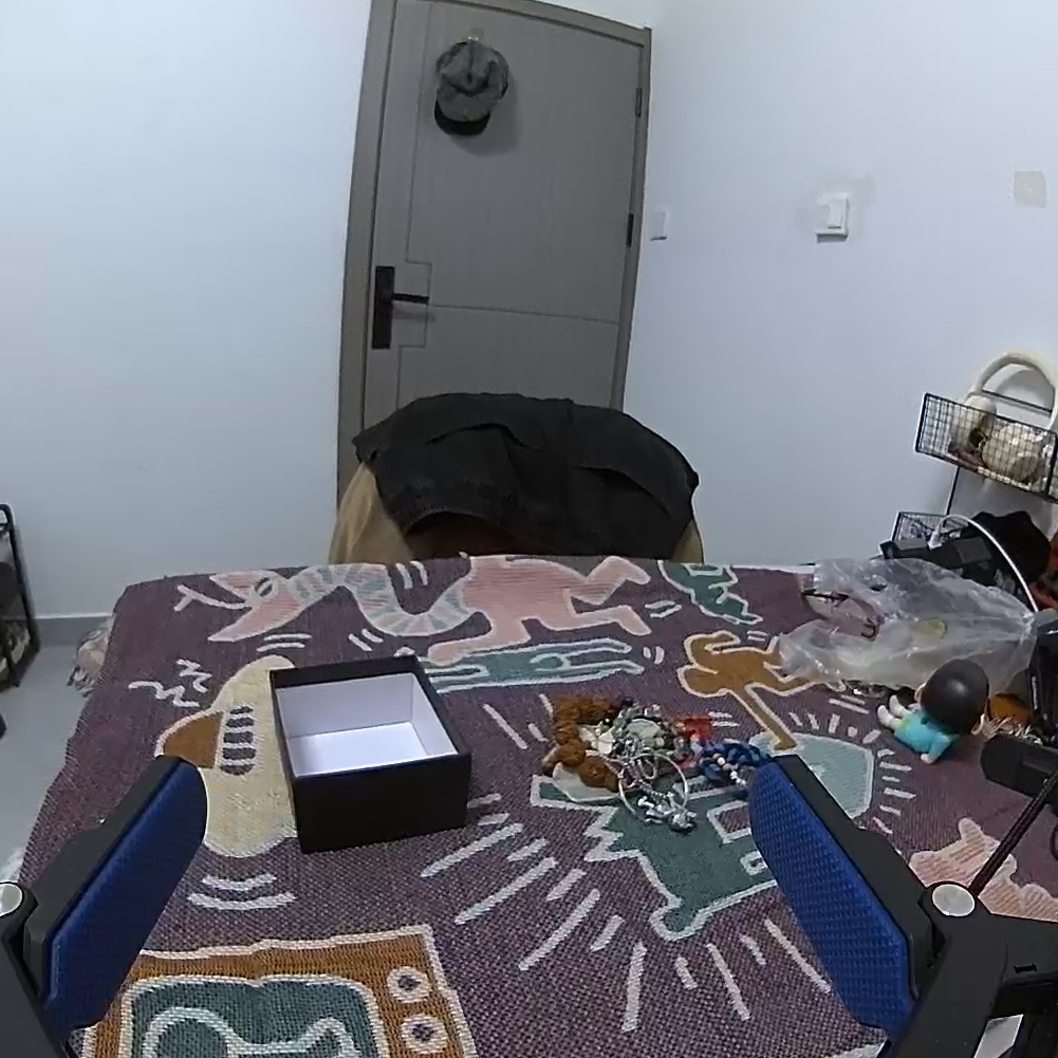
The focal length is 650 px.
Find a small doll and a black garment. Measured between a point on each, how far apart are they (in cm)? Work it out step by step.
Small doll: at (952, 700), depth ≈ 41.4 cm
Black garment: at (564, 476), depth ≈ 89.0 cm
Gap across the image ≈ 35.1 cm
Depth gap = 89.0 − 41.4 = 47.6 cm
Total distance = √(gap across the image² + depth gap²) = √(35.1² + 47.6²) = 59.1 cm
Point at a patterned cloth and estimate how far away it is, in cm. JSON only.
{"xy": [559, 1000], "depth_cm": 26.4}
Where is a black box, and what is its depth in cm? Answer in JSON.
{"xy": [412, 781], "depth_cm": 34.9}
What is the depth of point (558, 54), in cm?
148.6
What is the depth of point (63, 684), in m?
1.602
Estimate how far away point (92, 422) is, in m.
1.571
